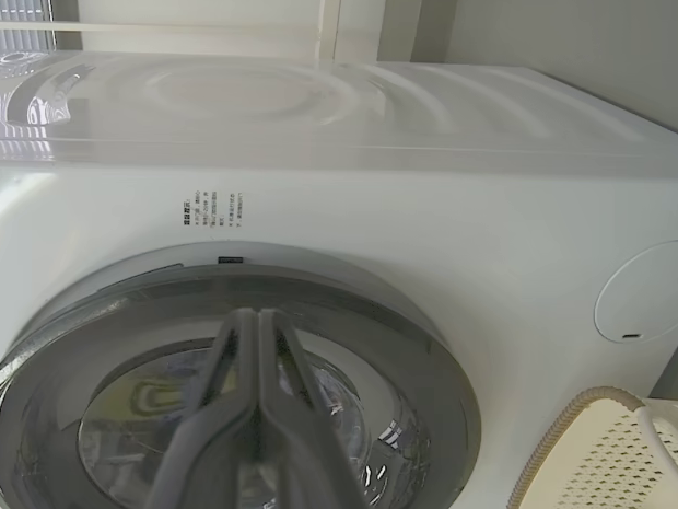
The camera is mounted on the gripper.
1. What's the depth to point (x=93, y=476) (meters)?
The distance between the lens and point (x=93, y=476) is 0.493 meters.
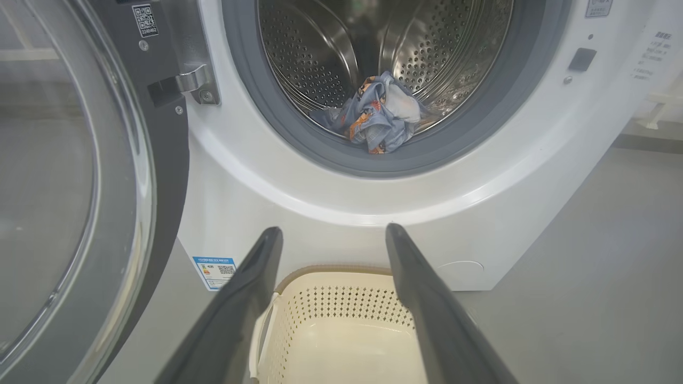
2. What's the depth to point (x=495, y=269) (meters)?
The distance between the lens and point (x=495, y=269) is 0.459 meters.
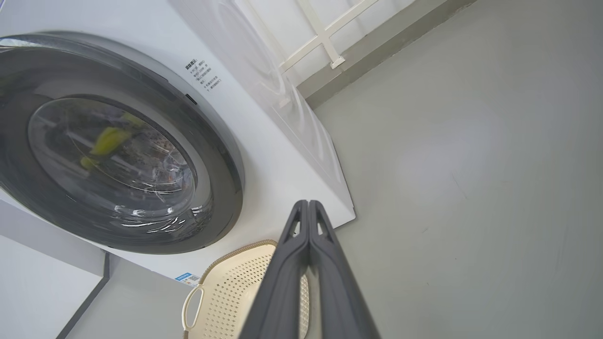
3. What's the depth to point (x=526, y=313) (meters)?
The distance between the lens and point (x=526, y=313) is 0.294 meters.
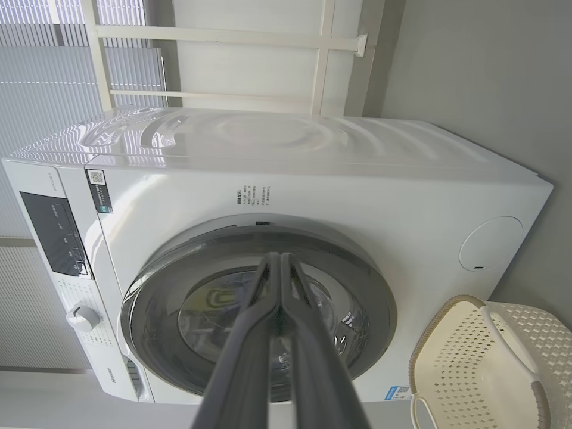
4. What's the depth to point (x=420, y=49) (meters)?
The distance between the lens and point (x=420, y=49) is 0.785 meters.
